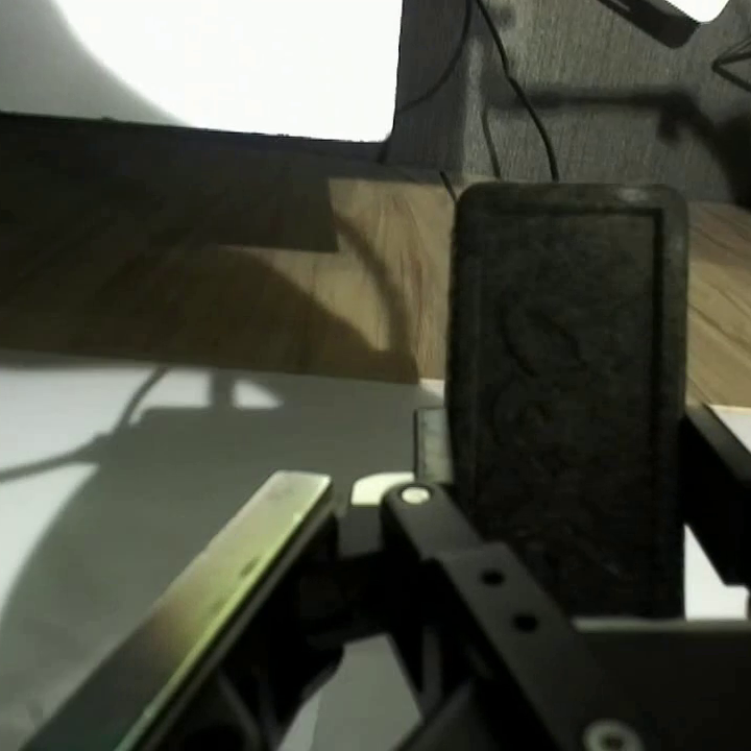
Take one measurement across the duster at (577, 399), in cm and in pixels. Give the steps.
Physical size ≈ 5.0 cm
Edge pixels: (444, 398), (685, 401)
Apparent size = √((685 - 444)² + (401 - 398)²) = 241 px
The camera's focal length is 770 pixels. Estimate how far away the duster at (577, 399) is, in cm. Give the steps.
Depth = focal length × physical size / apparent size = 770 × 5.0 / 241 = 16.0 cm
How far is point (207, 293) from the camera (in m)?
0.66
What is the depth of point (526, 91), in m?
1.27
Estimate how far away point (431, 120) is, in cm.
127.5
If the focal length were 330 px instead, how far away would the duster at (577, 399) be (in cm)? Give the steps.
Depth = focal length × physical size / apparent size = 330 × 5.0 / 241 = 6.8 cm
